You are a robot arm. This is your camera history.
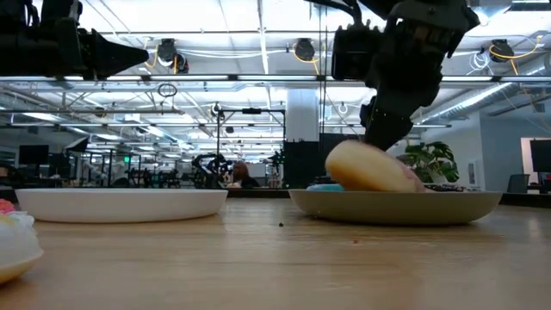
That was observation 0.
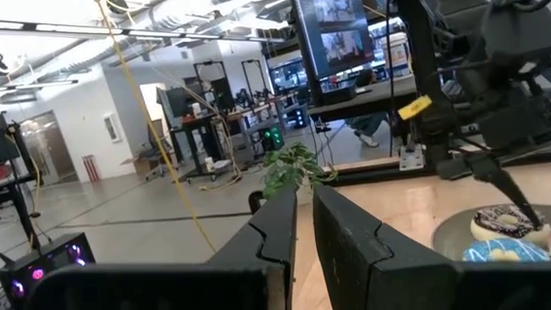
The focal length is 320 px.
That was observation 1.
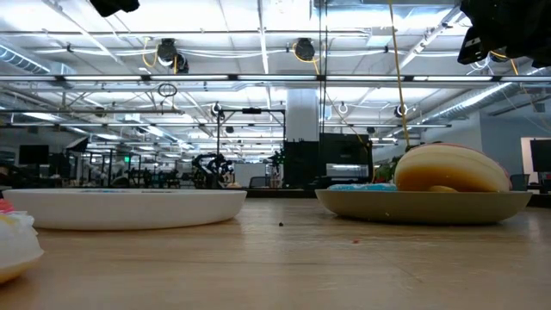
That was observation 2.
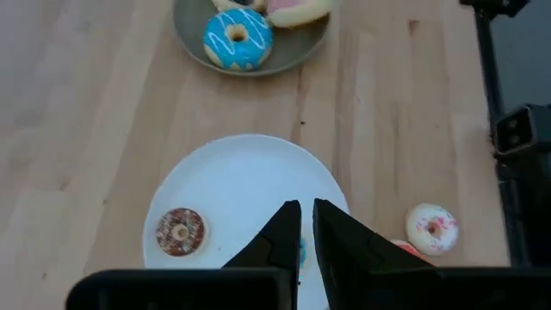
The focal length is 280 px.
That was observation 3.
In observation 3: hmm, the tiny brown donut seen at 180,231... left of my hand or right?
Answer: Left
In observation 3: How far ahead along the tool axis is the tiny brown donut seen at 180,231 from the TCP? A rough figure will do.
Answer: 13cm
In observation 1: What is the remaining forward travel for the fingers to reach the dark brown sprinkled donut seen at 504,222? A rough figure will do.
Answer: 23cm
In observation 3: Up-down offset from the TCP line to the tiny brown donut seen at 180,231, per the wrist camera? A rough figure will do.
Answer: Down 10cm
